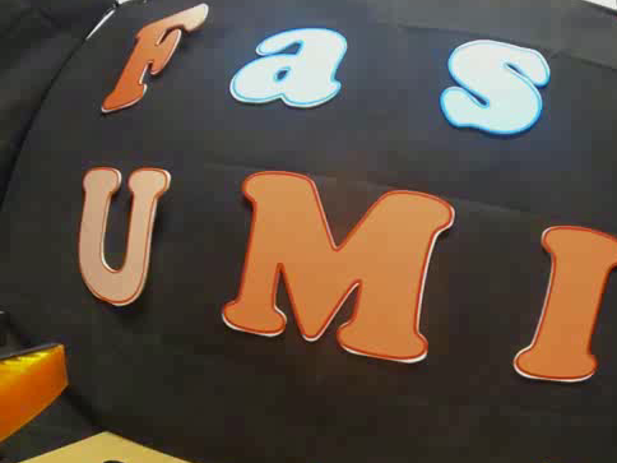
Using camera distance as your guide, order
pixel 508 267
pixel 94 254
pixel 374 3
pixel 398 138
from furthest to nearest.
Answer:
pixel 94 254 → pixel 374 3 → pixel 398 138 → pixel 508 267

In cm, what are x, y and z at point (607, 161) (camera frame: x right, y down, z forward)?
(47.0, -15.4, 52.9)

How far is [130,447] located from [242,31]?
1.007 meters

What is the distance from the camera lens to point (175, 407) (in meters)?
0.702

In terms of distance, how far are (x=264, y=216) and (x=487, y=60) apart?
48.0 cm

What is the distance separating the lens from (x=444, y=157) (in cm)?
60.1

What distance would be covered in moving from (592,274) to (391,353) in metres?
0.352

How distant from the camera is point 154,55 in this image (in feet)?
2.657

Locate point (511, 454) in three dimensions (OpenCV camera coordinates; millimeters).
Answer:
(328, 434, 534)

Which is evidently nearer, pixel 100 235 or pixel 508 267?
pixel 508 267

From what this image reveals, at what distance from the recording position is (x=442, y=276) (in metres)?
0.578

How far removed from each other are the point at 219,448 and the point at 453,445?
449mm

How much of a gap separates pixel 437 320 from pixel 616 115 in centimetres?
51.3

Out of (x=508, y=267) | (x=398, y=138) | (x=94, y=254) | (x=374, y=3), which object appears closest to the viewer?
(x=508, y=267)

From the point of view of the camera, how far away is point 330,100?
667 millimetres

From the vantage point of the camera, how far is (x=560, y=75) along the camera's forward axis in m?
0.567

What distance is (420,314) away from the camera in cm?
58.2

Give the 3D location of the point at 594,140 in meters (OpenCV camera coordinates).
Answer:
(0.450, -0.193, 0.538)

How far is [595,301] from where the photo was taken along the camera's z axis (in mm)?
512

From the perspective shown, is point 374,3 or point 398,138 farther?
point 374,3

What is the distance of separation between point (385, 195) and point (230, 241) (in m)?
0.266

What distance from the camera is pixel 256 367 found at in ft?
2.141

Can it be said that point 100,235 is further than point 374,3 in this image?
Yes
